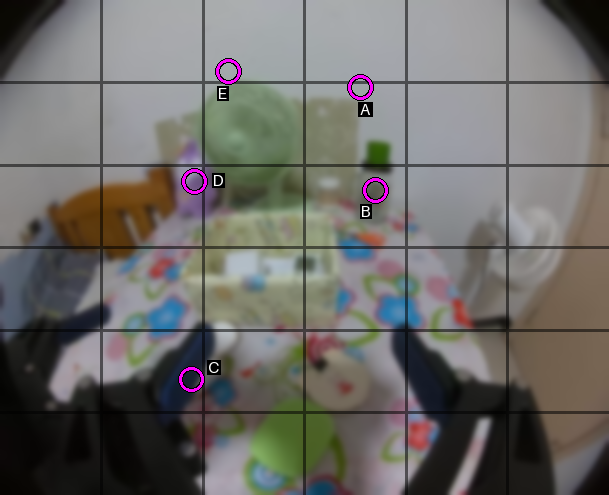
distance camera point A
about 454 millimetres
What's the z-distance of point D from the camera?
about 543 millimetres
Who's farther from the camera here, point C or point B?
point B
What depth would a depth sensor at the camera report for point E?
about 438 millimetres
